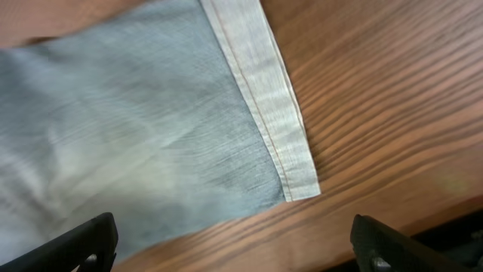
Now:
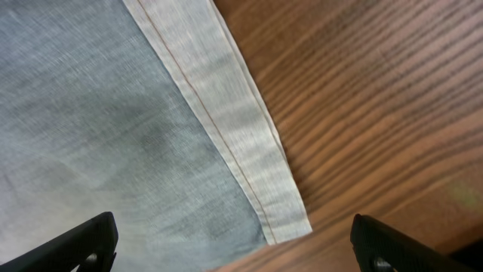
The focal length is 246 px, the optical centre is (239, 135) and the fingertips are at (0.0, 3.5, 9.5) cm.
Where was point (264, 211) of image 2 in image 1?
[286, 175]
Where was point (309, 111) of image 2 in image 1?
[326, 102]
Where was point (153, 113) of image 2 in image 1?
[216, 95]
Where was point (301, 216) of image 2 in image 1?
[313, 181]
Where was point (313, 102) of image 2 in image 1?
[330, 96]
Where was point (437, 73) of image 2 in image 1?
[427, 80]
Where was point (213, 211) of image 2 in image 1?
[248, 171]
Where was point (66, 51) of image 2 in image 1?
[164, 48]
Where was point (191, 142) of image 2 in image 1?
[239, 118]
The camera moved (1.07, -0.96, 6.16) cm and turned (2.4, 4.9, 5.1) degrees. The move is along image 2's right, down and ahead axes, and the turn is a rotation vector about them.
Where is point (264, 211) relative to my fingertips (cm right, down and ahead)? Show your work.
Match in image 1: (286, 175)
Lens distortion: small
With the camera's turn undone = (286, 175) rotated by (-2.4, -4.9, -5.1) degrees = (269, 182)
Parallax in y = 182 − 211 = -29 px
Pixels from centre = 182 − 135 = 47 px
Depth = (focal length × move down − pixels from centre × move ahead) / parallax = (246 × (-0.96) − 47 × 6.16) / (-29) = (-236.16 − 289.52) / (-29) = -525.68 / (-29) = 18.1 cm
Right of the camera = (x − centre x) × depth / focal length = (264 − 239) × 18.1 / 246 = 1.8 cm
Down from the camera = (y − centre y) × depth / focal length = (211 − 135) × 18.1 / 246 = 5.6 cm
Offset = (right, down, depth) − fingertips = (1.8, 5.6, 18.1) − (0.0, 3.5, 9.5) = (1.8, 2.1, 8.6) cm
Between the fingers? no
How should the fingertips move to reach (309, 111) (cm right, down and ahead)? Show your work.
Match in image 1: (326, 102)
Lens distortion: small
With the camera's turn undone = (326, 102) rotated by (-2.4, -4.9, -5.1) degrees = (300, 107)
Parallax in x = 300 − 309 = -9 px, too small to triangulate
Depth ≈ 14.6 cm
Right of the camera = (x − centre x) × depth / focal length = (309 − 239) × 14.6 / 246 = 4.2 cm
Down from the camera = (y − centre y) × depth / focal length = (111 − 135) × 14.6 / 246 = -1.4 cm
Offset = (right, down, depth) − fingertips = (4.2, -1.4, 14.6) − (0.0, 3.5, 9.5) = (4.2, -4.9, 5.1) cm
Between the fingers? no
